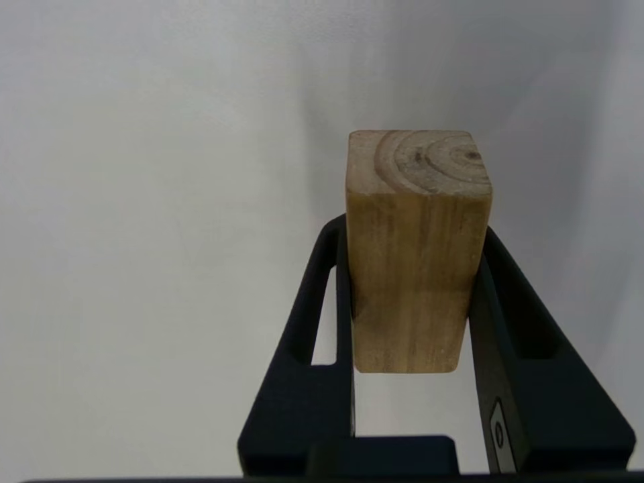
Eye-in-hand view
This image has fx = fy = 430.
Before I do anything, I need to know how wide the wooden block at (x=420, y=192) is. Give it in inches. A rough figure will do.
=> 1
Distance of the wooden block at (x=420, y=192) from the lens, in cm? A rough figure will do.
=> 9
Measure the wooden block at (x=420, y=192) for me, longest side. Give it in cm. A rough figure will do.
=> 6
